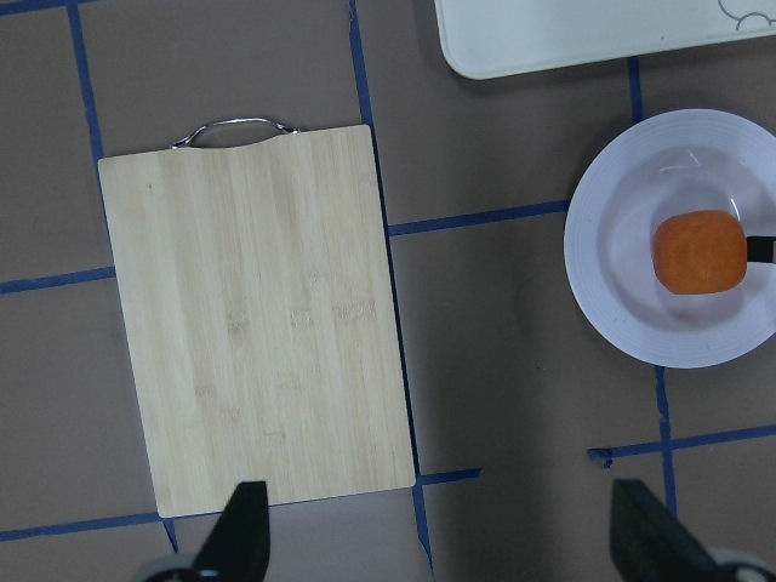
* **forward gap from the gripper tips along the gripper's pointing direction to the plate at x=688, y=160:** 35 centimeters
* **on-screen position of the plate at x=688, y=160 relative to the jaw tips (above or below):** above
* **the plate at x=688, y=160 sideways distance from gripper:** right 24 centimeters
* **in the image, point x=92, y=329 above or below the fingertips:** above
